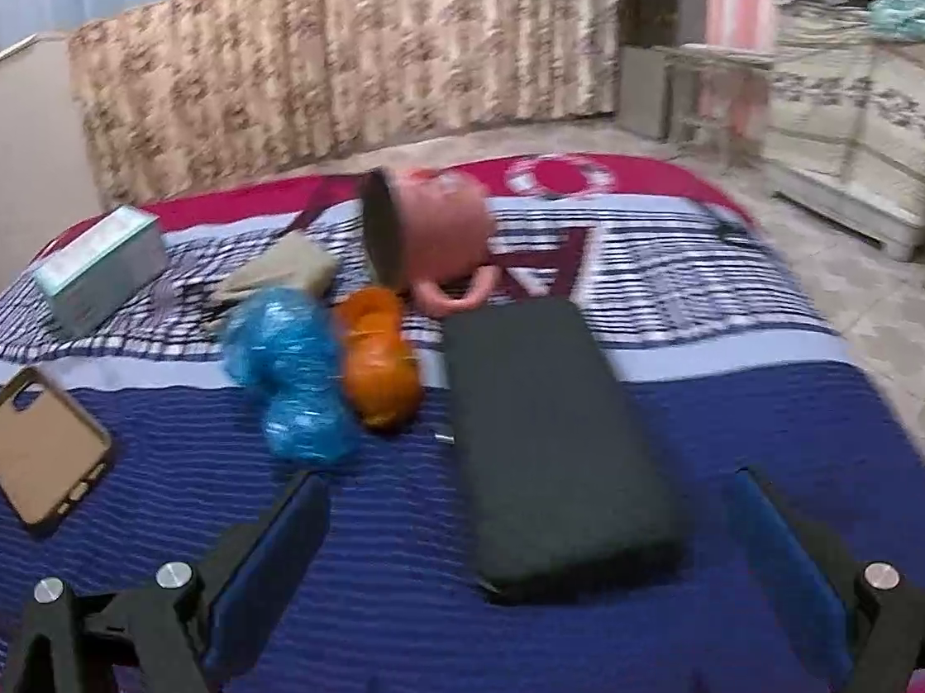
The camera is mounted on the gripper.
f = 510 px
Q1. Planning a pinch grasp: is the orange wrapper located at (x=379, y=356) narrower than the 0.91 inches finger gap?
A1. No.

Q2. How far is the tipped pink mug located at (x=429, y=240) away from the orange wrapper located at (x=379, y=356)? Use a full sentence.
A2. The tipped pink mug and the orange wrapper located at (x=379, y=356) sit about 3.4 inches from each other.

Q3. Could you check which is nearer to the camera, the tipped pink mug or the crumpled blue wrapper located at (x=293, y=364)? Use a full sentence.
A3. In the depth comparison of the tipped pink mug and the crumpled blue wrapper located at (x=293, y=364), the closer one is the crumpled blue wrapper.

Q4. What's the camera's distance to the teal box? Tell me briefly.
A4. The teal box sits 10.9 inches from the camera.

